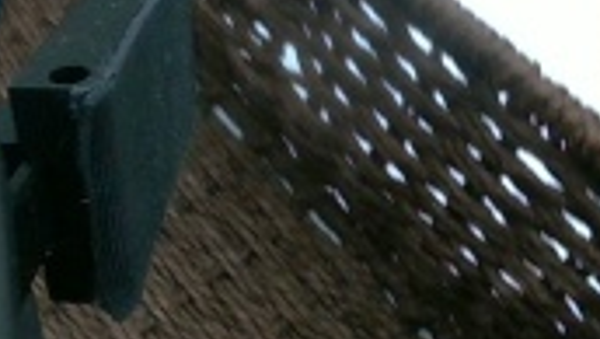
**Question:** Compared with the surface at [200, 267], is the surface at [347, 19] closer to the camera?
a: No
b: Yes
**Answer:** b

**Question:** What's the camera depth reading for the surface at [106, 239]?
a: 17.2 cm
b: 34.2 cm
c: 8.6 cm
d: 68.0 cm
**Answer:** c

**Question:** What depth would a depth sensor at the camera report for the surface at [315, 288]?
a: 11.7 cm
b: 25.0 cm
**Answer:** b

**Question:** please estimate depth for the surface at [476, 221]
a: 19.0 cm
b: 4.9 cm
c: 9.7 cm
d: 37.4 cm
**Answer:** a

**Question:** does the surface at [242, 5] sit further than 20 cm away from the lens
a: Yes
b: No
**Answer:** a

